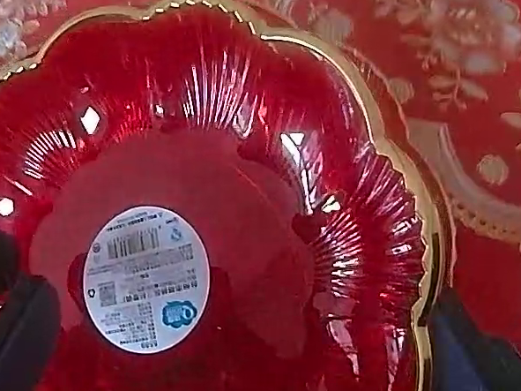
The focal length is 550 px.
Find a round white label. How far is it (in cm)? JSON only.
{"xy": [202, 271], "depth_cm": 15.2}
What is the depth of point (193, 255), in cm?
15.4
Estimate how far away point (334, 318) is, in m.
0.129
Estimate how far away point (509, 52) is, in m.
0.201
